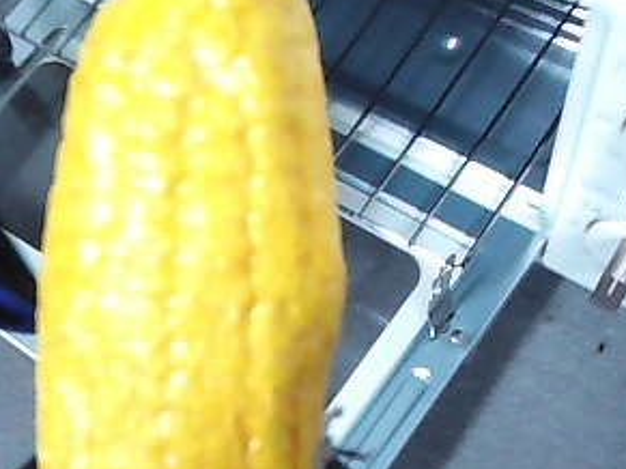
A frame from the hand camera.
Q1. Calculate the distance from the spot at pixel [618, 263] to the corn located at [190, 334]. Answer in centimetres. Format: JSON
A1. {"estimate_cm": 28.2}

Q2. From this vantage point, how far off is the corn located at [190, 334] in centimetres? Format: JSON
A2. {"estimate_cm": 9.6}

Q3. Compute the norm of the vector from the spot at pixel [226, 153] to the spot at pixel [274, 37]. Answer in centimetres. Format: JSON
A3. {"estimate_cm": 1.4}

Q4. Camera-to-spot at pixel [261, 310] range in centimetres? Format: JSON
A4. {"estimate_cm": 9.8}

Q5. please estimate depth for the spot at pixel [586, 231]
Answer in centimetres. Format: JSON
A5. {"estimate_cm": 37.6}

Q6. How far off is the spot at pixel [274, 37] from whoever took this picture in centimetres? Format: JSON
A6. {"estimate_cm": 10.4}

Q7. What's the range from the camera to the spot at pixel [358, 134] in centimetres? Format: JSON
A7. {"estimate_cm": 43.2}

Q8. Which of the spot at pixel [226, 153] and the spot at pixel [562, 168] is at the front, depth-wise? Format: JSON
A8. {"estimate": "spot at pixel [226, 153]"}

